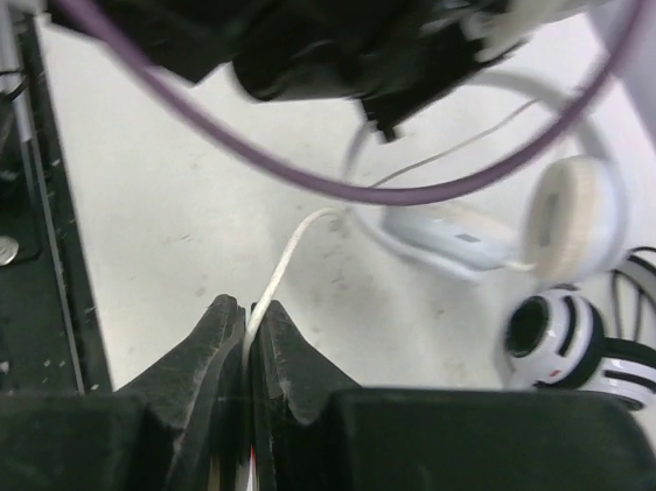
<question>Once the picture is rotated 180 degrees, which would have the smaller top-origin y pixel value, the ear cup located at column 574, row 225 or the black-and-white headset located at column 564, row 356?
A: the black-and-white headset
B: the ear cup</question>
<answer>A: the black-and-white headset</answer>
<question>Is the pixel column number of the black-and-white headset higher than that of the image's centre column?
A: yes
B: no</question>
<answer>A: yes</answer>
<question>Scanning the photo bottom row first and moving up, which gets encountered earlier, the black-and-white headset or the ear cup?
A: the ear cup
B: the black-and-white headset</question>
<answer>B: the black-and-white headset</answer>
